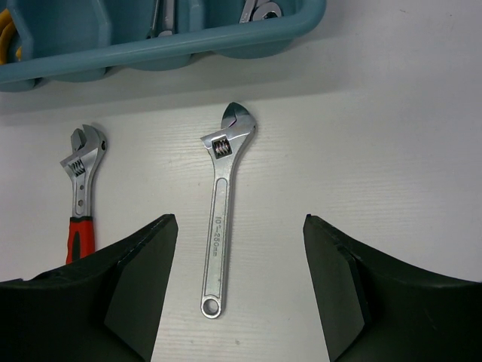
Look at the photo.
If arms enter from the left and right edges of the photo and the nearer arm always does the grasp, should the right arm take the red-handled wrench near x=81, y=181?

no

Seen from the camera, is the motion right or left when the hand shifts sideways from where the red-handled wrench near x=81, y=181 is to where the silver adjustable wrench near x=219, y=204 is?

right

